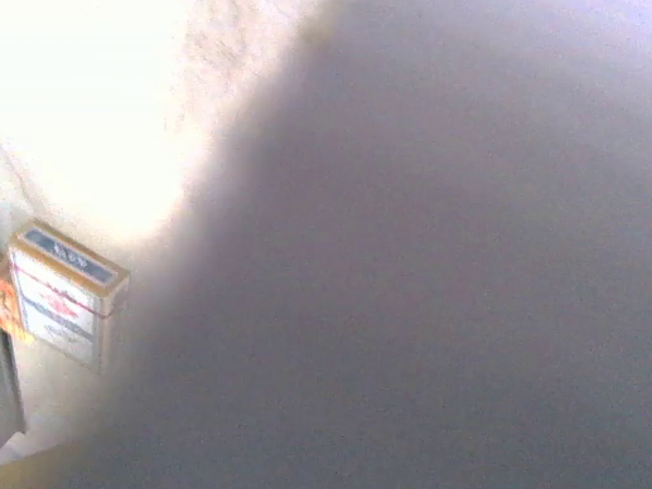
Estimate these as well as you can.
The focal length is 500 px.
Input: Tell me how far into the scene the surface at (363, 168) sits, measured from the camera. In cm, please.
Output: 15.7 centimeters
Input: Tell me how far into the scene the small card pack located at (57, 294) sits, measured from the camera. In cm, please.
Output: 24.3 centimeters
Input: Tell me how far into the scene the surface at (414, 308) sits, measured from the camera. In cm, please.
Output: 18.6 centimeters
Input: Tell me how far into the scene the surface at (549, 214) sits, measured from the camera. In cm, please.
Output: 14.4 centimeters
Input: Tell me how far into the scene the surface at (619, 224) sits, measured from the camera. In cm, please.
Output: 13.8 centimeters
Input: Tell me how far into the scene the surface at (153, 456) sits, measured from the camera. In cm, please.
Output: 7.0 centimeters
